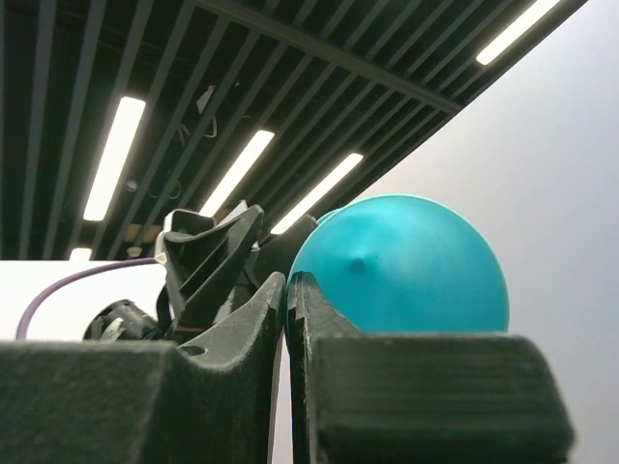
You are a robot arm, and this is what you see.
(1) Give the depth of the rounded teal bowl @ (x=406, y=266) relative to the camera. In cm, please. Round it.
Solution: Approximately 16cm.
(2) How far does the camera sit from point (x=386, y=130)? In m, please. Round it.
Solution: 2.58m, roughly.
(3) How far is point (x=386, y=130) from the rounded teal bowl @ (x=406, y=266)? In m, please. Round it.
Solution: They're about 2.57m apart.
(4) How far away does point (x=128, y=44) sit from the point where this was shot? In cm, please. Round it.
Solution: I'd estimate 159cm.
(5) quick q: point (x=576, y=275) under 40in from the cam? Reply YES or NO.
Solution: YES
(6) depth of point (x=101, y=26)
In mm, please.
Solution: It's roughly 1503mm from the lens.
